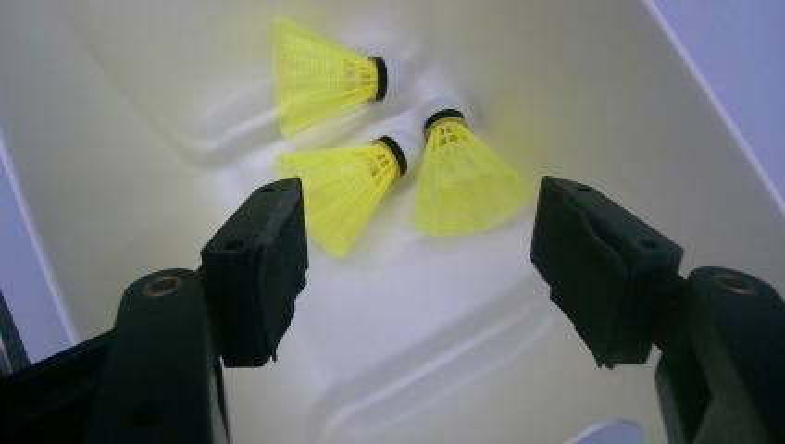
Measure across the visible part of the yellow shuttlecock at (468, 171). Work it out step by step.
True size ≈ 5.4 cm
Edge pixels: (423, 166), (523, 178)
Size in the image = √((523 − 423)² + (178 − 166)²) = 101 px
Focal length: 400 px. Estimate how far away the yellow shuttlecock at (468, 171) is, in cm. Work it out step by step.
Depth = focal length × true size / size in the image = 400 × 5.4 / 101 = 21.4 cm
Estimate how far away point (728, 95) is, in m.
0.285
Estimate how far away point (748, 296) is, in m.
0.065
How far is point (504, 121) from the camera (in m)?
0.225
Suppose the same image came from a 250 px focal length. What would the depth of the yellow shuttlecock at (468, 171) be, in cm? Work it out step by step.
Depth = focal length × true size / size in the image = 250 × 5.4 / 101 = 13.4 cm
